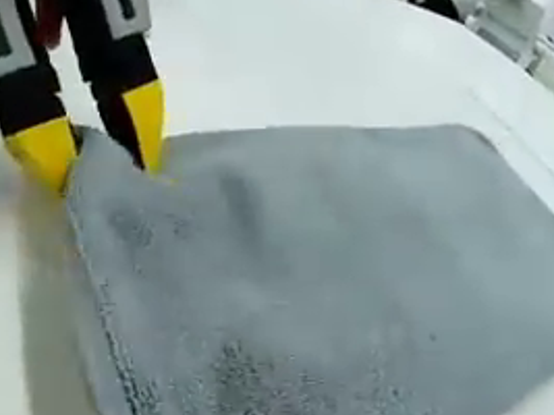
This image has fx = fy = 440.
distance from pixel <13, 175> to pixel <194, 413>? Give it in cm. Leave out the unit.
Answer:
14.4
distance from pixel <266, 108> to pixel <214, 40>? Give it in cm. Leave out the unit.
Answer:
12.7
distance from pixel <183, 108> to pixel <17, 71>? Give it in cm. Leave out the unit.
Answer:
13.6
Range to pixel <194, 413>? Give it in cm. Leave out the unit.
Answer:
12.2
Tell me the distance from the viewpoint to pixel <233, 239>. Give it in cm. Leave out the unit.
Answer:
19.3
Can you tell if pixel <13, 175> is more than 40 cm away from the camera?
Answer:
No
